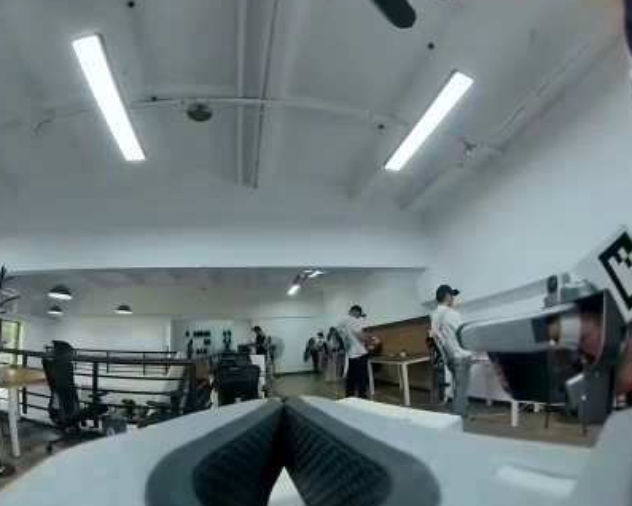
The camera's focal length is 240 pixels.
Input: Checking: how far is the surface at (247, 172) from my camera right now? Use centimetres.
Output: The surface at (247, 172) is at a depth of 316.2 centimetres.
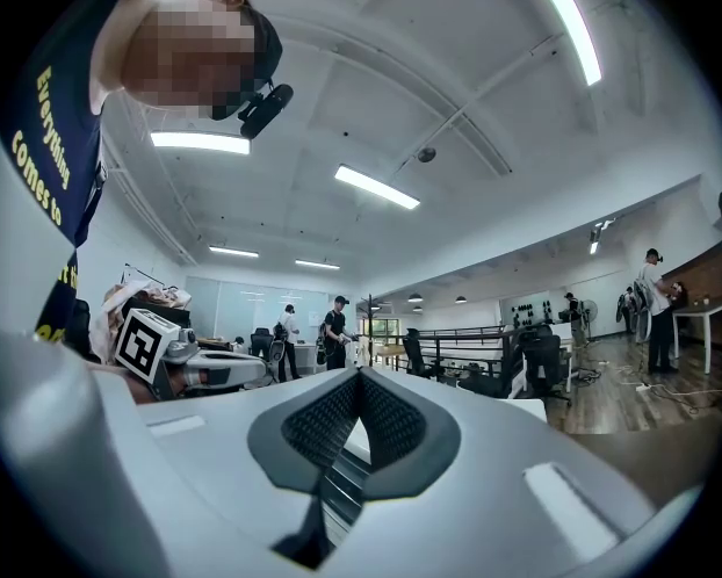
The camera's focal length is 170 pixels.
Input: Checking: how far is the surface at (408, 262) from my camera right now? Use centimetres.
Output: The surface at (408, 262) is at a depth of 403.4 centimetres.
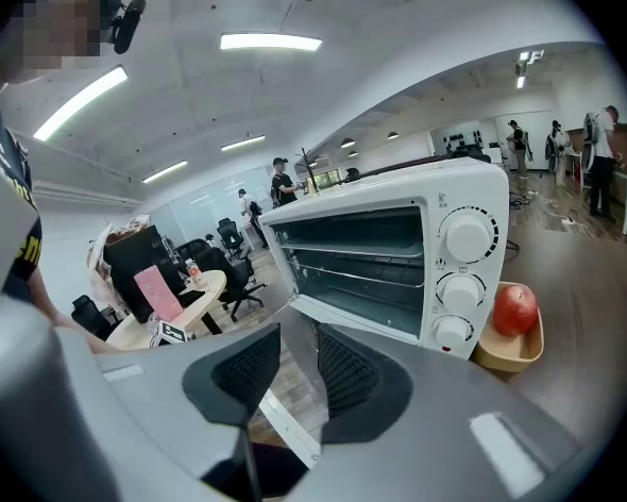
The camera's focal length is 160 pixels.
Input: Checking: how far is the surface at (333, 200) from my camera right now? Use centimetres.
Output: The surface at (333, 200) is at a depth of 19.8 centimetres.
